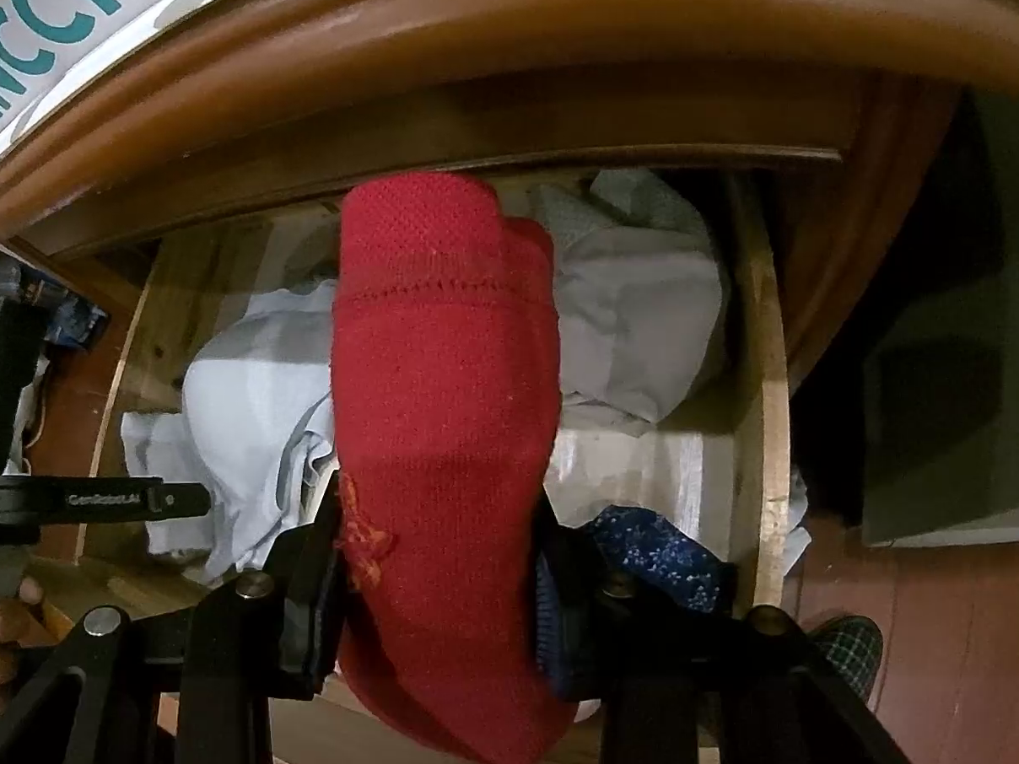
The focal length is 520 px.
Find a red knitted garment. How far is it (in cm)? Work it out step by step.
Location: (445, 371)
Edges: (339, 479), (546, 470)
Size in pixels = √((546 − 339)² + (479 − 470)²) = 207 px
True size ≈ 3.9 cm
Distance = focal length × true size ÷ size in pixels = 520 × 3.9 ÷ 207 = 9.8 cm
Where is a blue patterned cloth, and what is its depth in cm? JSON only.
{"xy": [656, 548], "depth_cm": 18.4}
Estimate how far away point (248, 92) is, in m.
0.086
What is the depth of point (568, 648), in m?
0.069
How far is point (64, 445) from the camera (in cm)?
85.2
